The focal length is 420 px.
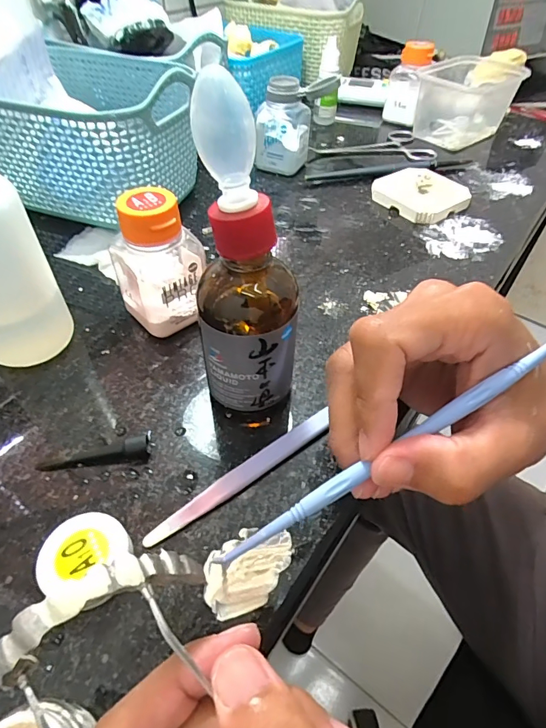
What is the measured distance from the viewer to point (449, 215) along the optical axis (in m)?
0.341

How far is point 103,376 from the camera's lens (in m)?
0.224

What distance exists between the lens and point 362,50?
0.665 m

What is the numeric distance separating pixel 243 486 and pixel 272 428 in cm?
3.3

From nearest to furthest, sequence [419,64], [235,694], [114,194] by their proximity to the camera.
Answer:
[235,694]
[114,194]
[419,64]

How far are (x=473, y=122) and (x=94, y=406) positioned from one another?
1.590 ft

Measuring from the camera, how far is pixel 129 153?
0.266 metres

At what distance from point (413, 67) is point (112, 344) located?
41.8cm

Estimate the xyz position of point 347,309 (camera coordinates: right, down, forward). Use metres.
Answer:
(0.046, -0.034, 0.264)

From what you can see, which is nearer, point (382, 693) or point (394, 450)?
point (394, 450)

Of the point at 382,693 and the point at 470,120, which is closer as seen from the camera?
the point at 470,120

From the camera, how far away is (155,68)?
0.320m

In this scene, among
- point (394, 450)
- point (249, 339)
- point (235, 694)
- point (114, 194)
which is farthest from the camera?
point (114, 194)

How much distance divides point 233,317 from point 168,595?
10.7cm

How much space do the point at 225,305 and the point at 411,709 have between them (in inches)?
34.58

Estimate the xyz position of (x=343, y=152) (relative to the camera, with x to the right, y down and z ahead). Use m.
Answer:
(0.070, -0.210, 0.418)

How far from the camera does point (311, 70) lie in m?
0.514

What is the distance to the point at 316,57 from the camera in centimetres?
50.0

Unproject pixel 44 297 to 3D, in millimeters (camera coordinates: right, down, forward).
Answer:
(-116, -33, 214)

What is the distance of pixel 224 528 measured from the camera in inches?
6.83

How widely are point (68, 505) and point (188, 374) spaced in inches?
3.28

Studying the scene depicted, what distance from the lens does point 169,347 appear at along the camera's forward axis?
23.9 cm

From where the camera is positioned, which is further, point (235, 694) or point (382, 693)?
point (382, 693)
